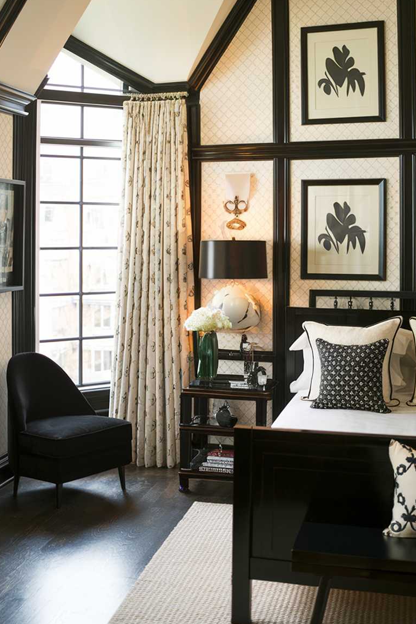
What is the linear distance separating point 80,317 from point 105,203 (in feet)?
2.95

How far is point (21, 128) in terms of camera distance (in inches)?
189

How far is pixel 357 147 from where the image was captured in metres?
4.91

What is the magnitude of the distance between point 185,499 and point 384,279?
78.6 inches

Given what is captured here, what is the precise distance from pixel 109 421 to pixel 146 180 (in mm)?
1781

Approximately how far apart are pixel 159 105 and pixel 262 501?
127 inches

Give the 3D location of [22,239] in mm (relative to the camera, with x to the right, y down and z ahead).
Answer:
(-1242, -490, 4750)

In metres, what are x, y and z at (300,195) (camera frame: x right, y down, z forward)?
(0.66, -0.84, 5.06)

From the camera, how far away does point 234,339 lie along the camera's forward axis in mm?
5245

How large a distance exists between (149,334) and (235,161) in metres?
1.41

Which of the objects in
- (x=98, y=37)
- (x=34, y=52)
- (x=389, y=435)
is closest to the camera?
(x=389, y=435)

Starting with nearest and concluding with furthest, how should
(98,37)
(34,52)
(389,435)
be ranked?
1. (389,435)
2. (34,52)
3. (98,37)

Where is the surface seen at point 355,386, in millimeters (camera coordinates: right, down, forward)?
(875, 437, 4232)

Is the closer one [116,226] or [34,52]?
[34,52]

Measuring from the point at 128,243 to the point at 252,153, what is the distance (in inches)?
44.0

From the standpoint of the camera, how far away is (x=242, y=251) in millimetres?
4776

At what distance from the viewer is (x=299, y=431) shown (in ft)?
9.90

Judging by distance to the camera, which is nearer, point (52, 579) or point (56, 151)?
point (52, 579)

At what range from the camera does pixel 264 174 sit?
5138 millimetres

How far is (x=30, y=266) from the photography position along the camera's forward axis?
5027 mm

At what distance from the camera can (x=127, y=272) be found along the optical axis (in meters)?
5.18

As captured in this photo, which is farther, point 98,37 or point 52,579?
point 98,37

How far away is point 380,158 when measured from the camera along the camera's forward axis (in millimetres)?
4890
